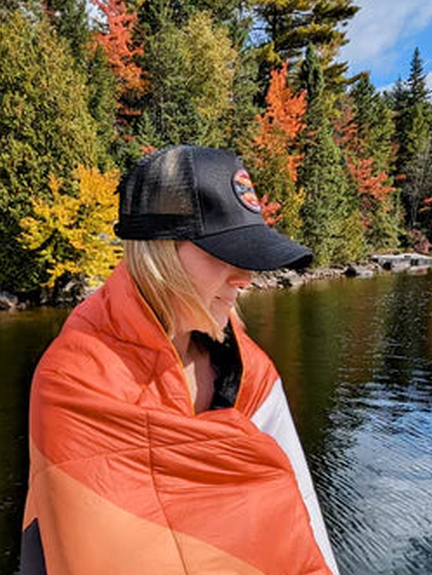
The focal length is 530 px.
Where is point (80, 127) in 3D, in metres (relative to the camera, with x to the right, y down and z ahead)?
(-4.82, -5.43, 19.25)

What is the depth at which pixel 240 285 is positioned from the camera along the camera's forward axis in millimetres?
1214

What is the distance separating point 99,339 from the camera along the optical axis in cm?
105

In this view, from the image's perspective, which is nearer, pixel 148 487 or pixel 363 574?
pixel 148 487

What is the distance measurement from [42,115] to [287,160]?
1400 cm

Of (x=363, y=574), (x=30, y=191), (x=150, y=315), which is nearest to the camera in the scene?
(x=150, y=315)

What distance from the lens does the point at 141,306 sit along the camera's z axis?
42.8 inches

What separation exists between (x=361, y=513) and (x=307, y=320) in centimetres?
1167

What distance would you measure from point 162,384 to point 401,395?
31.6ft

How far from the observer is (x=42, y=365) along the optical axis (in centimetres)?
98

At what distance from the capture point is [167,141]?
24.6 meters

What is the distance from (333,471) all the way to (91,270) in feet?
46.1

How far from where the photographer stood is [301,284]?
27.7 m

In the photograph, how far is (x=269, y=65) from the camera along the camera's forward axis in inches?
1377

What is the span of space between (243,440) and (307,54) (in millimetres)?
34069

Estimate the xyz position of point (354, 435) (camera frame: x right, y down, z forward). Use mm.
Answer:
(2078, 2266, 7802)

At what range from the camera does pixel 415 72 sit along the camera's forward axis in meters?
51.5

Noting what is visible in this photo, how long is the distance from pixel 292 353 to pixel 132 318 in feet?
39.0

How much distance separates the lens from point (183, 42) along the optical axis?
82.0 ft

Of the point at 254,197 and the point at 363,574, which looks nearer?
the point at 254,197

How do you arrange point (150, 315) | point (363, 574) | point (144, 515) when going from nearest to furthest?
1. point (144, 515)
2. point (150, 315)
3. point (363, 574)

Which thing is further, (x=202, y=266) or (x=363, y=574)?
(x=363, y=574)

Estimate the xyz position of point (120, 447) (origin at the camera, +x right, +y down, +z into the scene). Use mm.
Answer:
(-180, 302, 943)
